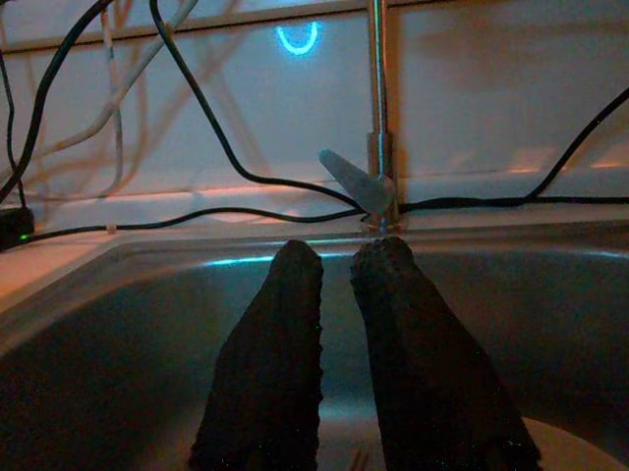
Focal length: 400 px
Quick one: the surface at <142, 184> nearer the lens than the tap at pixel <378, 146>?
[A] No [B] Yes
A

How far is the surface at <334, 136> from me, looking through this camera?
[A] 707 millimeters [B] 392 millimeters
B

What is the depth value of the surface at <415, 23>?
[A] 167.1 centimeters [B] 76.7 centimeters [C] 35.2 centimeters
C

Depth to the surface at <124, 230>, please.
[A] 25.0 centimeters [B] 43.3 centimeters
B

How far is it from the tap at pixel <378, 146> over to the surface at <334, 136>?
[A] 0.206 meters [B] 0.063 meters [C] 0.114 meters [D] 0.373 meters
B

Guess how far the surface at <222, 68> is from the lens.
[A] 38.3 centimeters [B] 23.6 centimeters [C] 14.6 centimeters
A

